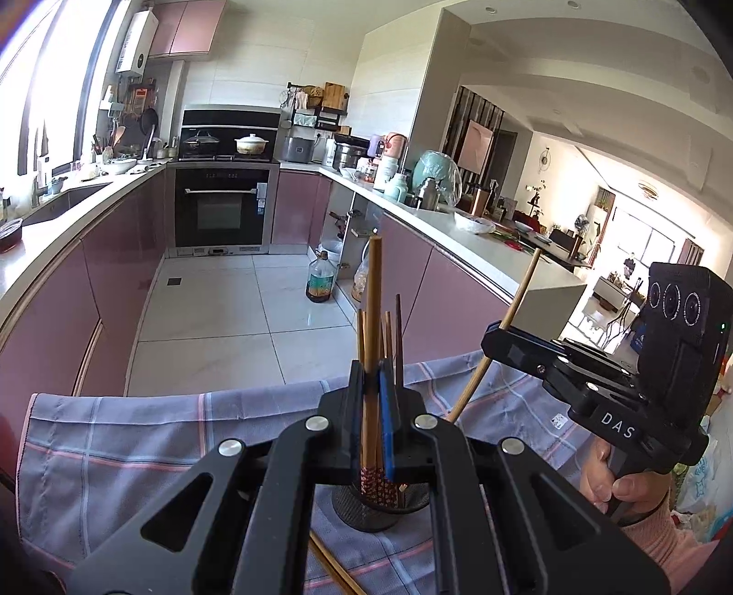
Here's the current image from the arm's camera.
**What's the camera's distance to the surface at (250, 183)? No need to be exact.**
Approx. 1.9 m.

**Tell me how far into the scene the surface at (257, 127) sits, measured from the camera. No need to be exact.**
Approx. 2.0 m.

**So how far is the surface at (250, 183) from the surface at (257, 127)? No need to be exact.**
Approx. 0.6 m.

